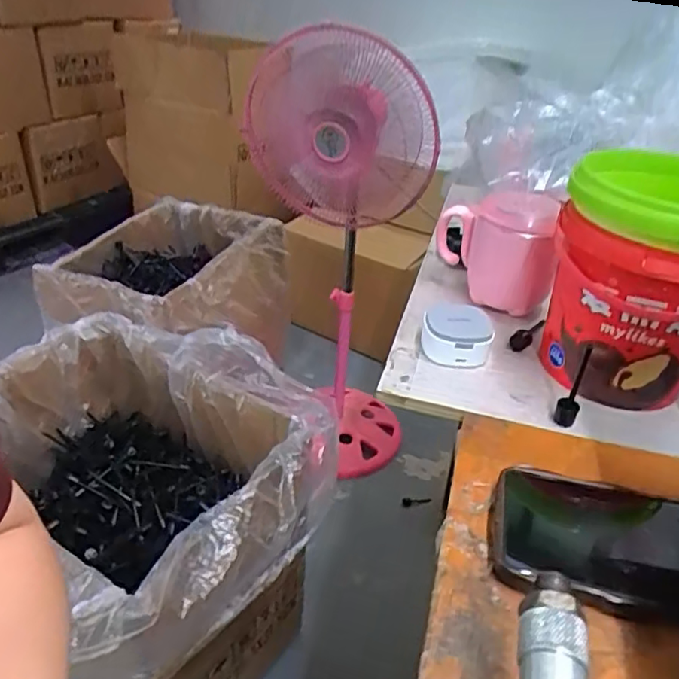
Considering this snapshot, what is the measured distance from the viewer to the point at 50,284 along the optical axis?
113.1 centimetres

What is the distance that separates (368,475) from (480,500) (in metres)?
1.00

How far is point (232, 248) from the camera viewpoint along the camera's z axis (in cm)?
122.1

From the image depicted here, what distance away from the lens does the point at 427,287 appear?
583 mm

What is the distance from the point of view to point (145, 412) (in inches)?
39.59

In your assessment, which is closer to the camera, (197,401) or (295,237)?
(197,401)

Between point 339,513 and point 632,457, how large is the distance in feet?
3.03

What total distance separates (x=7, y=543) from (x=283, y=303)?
110.3cm

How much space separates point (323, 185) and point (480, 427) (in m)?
0.78

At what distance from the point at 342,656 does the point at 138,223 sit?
97.7 cm

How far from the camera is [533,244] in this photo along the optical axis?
1.610 ft

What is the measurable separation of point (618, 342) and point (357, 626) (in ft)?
2.56

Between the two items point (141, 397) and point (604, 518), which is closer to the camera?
point (604, 518)

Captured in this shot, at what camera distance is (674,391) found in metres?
0.43

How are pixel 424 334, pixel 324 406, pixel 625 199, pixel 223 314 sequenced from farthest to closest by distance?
pixel 223 314
pixel 324 406
pixel 424 334
pixel 625 199

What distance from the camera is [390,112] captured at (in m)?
1.00

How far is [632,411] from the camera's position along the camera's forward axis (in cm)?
44.1

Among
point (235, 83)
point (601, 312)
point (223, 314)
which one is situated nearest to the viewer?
point (601, 312)

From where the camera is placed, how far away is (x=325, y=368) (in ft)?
5.34

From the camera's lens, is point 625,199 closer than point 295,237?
Yes

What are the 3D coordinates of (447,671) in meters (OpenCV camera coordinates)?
(0.048, 0.149, 0.270)

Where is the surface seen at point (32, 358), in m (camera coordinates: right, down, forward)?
(-0.457, 0.029, 0.897)

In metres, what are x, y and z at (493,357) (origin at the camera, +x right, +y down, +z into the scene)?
(0.124, 0.015, 0.485)
